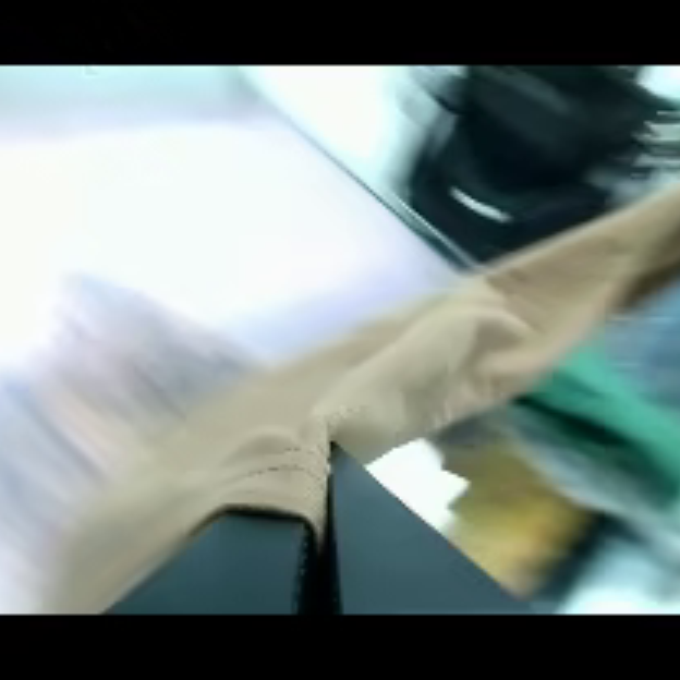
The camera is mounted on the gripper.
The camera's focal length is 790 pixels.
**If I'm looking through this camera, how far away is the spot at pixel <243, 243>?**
About 1122mm.

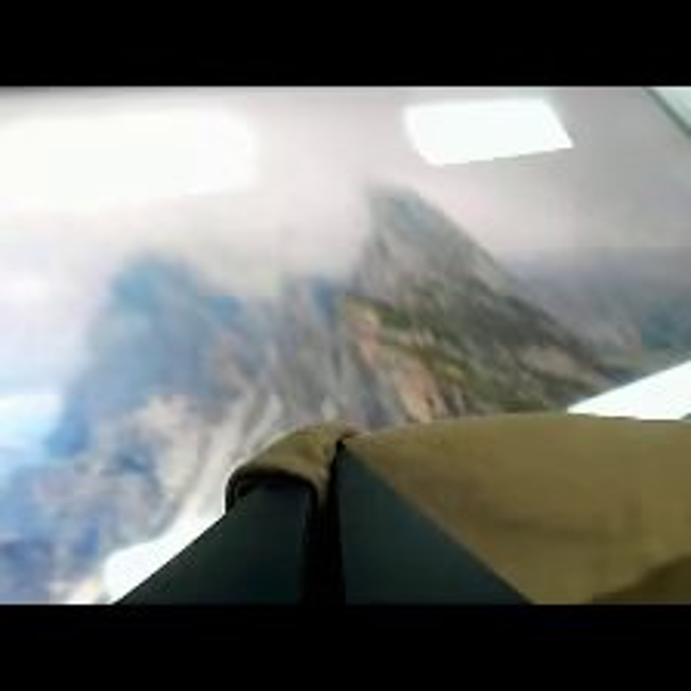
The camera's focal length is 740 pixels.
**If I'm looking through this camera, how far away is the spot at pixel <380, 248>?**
About 857mm.

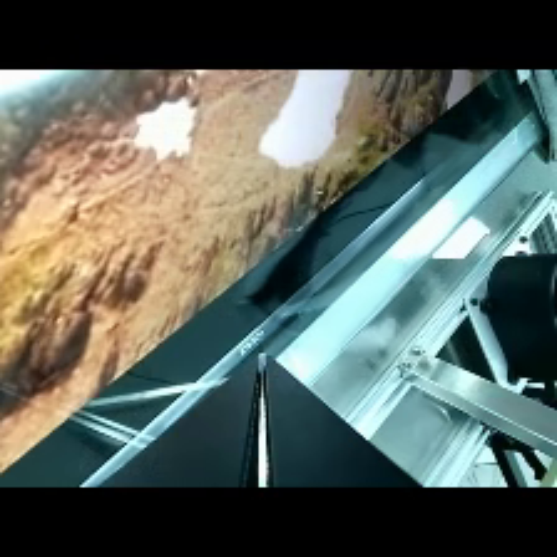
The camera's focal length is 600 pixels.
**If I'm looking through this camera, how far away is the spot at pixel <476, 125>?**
About 706mm.

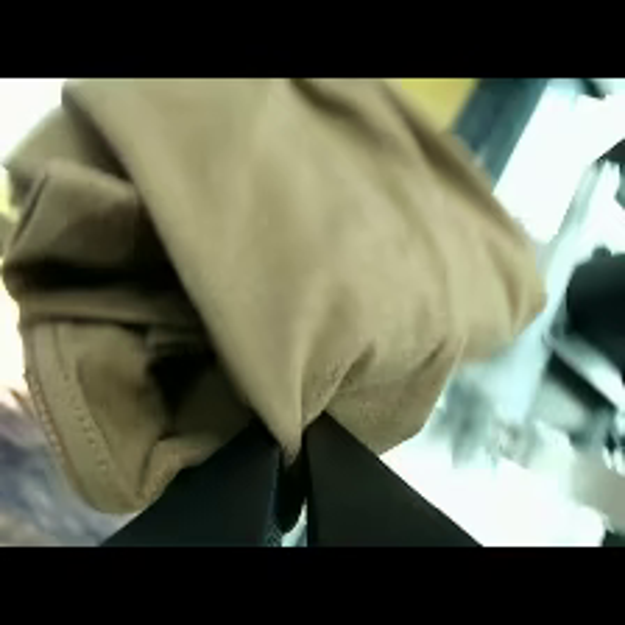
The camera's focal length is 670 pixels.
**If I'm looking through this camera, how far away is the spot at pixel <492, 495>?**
About 542mm.

